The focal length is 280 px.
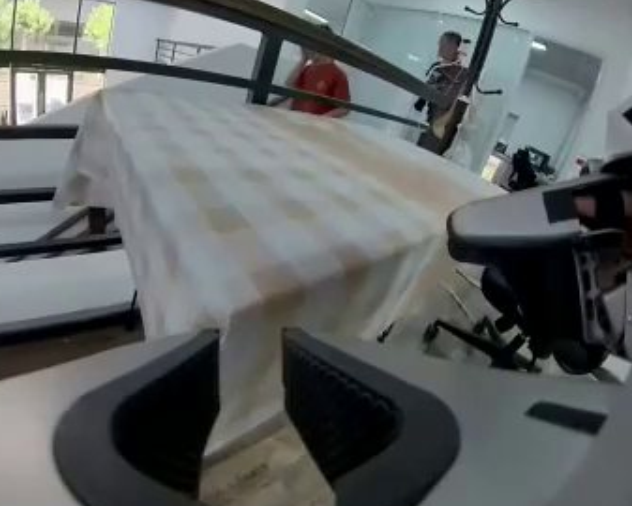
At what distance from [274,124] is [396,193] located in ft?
0.982

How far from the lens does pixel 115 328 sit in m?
0.751

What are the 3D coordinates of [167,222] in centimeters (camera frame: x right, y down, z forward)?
(-9.9, -1.8, 17.2)

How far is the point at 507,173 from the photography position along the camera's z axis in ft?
17.677

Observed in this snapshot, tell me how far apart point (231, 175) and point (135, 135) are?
14.4cm

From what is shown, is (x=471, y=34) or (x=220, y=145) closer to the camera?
(x=220, y=145)

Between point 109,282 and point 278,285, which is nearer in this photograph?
point 278,285

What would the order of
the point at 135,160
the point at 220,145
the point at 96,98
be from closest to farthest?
the point at 135,160, the point at 220,145, the point at 96,98

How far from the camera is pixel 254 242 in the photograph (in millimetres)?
187

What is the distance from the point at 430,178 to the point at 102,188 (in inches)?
27.70

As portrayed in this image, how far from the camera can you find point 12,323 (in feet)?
1.693

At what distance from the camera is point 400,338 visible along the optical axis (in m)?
1.261

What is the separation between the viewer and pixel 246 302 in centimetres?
14.7

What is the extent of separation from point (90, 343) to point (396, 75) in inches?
60.70

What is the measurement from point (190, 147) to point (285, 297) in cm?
23.2

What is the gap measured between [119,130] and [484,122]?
407.9cm

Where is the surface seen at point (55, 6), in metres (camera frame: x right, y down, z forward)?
(-4.948, -4.698, 2.668)

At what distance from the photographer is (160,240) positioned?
0.586ft

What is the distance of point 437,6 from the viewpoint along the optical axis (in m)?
2.854

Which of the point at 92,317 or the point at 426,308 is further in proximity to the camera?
the point at 426,308

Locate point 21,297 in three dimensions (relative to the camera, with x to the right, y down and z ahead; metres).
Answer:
(-0.836, 0.179, 0.566)

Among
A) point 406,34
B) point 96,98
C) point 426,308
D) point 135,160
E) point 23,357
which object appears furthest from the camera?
point 406,34

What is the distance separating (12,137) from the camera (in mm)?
364
